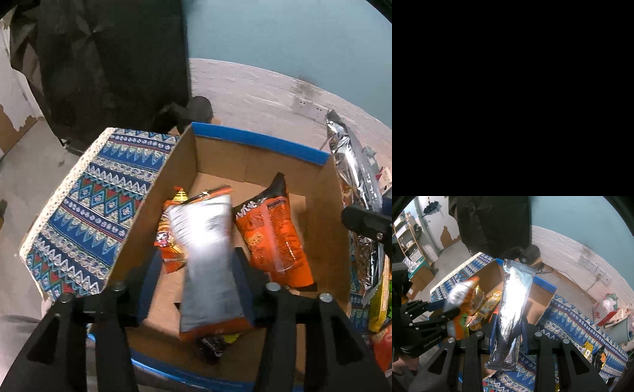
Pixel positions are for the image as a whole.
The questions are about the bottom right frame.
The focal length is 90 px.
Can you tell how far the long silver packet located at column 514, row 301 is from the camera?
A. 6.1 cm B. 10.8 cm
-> B. 10.8 cm
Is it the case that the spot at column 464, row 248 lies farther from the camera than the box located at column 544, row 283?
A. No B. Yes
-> B. Yes
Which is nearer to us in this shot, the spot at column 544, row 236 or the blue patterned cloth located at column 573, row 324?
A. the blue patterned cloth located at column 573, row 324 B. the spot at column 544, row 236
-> A. the blue patterned cloth located at column 573, row 324
